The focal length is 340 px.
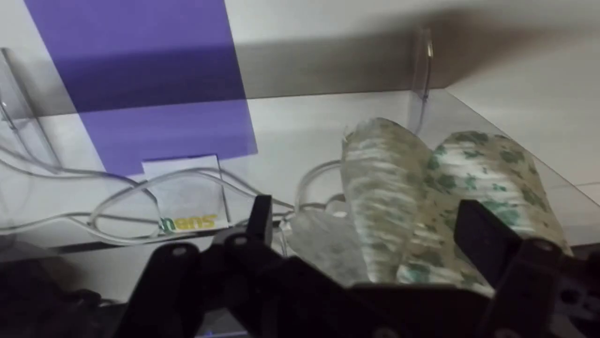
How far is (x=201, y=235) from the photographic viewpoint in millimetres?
668

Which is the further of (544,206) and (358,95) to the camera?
(358,95)

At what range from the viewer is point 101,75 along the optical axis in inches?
20.16

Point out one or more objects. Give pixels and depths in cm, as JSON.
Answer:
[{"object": "white packet", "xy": [187, 197], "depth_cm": 62.1}]

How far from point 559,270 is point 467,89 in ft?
1.827

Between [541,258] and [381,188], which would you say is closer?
[541,258]

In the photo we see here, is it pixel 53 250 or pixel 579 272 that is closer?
pixel 579 272

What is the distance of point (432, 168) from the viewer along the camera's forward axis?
0.289m

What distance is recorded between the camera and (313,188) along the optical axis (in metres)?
0.645

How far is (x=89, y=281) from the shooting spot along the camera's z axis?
70.1 centimetres

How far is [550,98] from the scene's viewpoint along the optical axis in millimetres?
617

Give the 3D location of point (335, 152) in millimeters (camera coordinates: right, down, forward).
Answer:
(61, -32, 621)

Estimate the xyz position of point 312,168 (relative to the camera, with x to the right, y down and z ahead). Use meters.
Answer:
(0.019, -0.004, 0.631)

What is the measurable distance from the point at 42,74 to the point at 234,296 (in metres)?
0.554

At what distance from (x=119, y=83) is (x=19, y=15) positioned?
0.141 m

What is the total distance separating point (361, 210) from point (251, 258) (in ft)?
0.564

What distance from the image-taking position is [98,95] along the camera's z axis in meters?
0.526

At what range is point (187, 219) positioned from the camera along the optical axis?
64.1 centimetres
